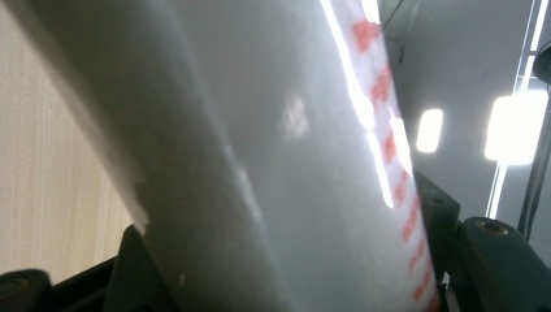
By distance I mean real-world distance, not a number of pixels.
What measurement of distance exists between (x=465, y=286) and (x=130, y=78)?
8.8 cm

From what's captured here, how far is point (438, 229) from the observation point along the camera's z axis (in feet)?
0.268

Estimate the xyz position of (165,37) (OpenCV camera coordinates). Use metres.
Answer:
(-0.016, -0.017, 0.040)

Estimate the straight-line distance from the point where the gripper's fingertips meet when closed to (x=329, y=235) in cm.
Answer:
5.8

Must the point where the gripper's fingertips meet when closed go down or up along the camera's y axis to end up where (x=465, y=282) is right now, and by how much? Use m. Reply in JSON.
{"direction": "down", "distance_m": 0.026}

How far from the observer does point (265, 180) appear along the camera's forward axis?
0.161 ft

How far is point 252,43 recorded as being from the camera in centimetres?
4.3

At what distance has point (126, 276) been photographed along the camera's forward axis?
6.5 cm

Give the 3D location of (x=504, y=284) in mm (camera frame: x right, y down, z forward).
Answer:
(50, 28, 61)

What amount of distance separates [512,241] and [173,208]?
8.3 centimetres

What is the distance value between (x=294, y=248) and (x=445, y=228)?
0.054 m

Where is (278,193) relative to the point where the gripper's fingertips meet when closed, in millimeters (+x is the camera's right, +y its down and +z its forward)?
(-8, 0, -62)

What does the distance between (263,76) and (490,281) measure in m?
0.066

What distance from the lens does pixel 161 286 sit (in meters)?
0.063

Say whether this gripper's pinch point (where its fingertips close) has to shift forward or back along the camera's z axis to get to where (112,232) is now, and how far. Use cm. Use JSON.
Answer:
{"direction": "forward", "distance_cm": 14.6}

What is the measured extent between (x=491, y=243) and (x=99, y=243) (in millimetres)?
274

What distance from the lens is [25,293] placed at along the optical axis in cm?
6.1

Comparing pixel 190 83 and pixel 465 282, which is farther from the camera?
pixel 465 282

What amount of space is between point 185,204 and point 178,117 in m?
0.016

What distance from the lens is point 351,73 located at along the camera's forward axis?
0.049m

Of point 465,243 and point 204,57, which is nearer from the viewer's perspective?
point 204,57

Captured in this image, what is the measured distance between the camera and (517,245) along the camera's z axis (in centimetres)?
7.1

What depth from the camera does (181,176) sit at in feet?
0.157

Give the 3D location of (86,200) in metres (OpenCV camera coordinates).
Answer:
(-0.147, 0.035, 0.218)

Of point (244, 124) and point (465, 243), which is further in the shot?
point (465, 243)
